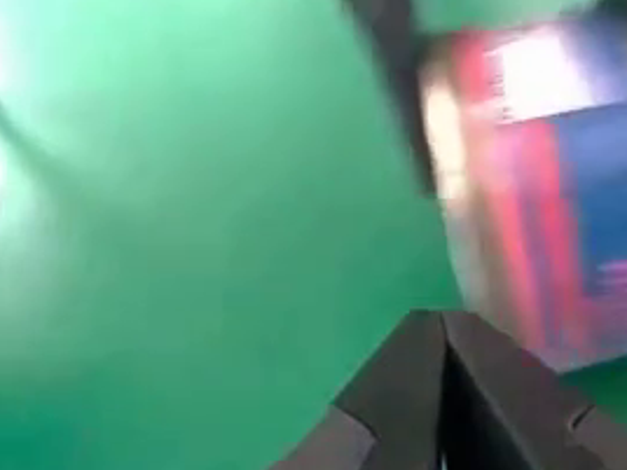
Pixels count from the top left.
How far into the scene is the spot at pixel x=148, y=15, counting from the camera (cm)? About 36.1 cm.
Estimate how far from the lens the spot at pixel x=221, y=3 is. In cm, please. About 34.8 cm.
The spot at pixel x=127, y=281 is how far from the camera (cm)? About 26.3 cm.
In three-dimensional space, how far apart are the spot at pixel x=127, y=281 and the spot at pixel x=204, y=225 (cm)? About 3.2 cm.
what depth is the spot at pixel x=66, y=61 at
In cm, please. About 35.8 cm.
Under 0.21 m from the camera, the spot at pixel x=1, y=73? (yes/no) No.
